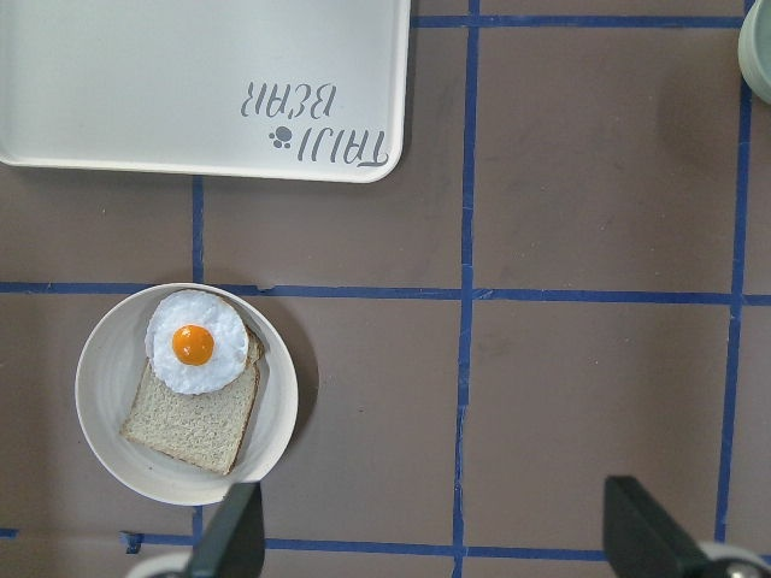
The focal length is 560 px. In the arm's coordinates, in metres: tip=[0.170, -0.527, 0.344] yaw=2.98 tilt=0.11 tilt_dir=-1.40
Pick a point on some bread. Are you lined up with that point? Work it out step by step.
Bread: at (199, 430)
Spot straight below the gripper: (417, 351)
Error right in the picture ≈ -0.199 m
Error up in the picture ≈ -0.066 m
Picture right, in the arm's axes = (cos(yaw), sin(yaw)) = (cos(2.98), sin(2.98)) = (-0.987, 0.161)
Picture up, in the arm's axes = (-sin(yaw), cos(yaw)) = (-0.161, -0.987)
Move = error right × picture right + error up × picture up = -0.199 × (-0.987, 0.161) + (-0.066) × (-0.161, -0.987) = (0.207, 0.033) m
Target = tip + move = (0.170, -0.527) + (0.207, 0.033) = (0.377, -0.494) m
Length of the move = √(0.207² + 0.033²) = 0.210 m
Lined up (within 0.02 m)? 0.210 ≥ 0.02, so no
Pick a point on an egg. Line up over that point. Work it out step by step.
Egg: at (196, 340)
Spot straight below the gripper: (417, 351)
Error right in the picture ≈ -0.189 m
Error up in the picture ≈ 0.018 m
Picture right, in the arm's axes = (cos(yaw), sin(yaw)) = (cos(2.98), sin(2.98)) = (-0.987, 0.161)
Picture up, in the arm's axes = (-sin(yaw), cos(yaw)) = (-0.161, -0.987)
Move = error right × picture right + error up × picture up = -0.189 × (-0.987, 0.161) + 0.018 × (-0.161, -0.987) = (0.184, -0.048) m
Target = tip + move = (0.170, -0.527) + (0.184, -0.048) = (0.354, -0.575) m
Length of the move = √(0.184² + (-0.048)²) = 0.190 m
Lined up before moving (within 0.02 m)? 0.190 ≥ 0.02, so no
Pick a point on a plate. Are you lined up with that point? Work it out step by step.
Plate: at (111, 364)
Spot straight below the gripper: (417, 351)
Error right in the picture ≈ -0.279 m
Error up in the picture ≈ -0.004 m
Picture right, in the arm's axes = (cos(yaw), sin(yaw)) = (cos(2.98), sin(2.98)) = (-0.987, 0.161)
Picture up, in the arm's axes = (-sin(yaw), cos(yaw)) = (-0.161, -0.987)
Move = error right × picture right + error up × picture up = -0.279 × (-0.987, 0.161) + (-0.004) × (-0.161, -0.987) = (0.276, -0.041) m
Target = tip + move = (0.170, -0.527) + (0.276, -0.041) = (0.446, -0.568) m
Length of the move = √(0.276² + (-0.041)²) = 0.279 m
Lined up (within 0.02 m)? 0.279 ≥ 0.02, so no
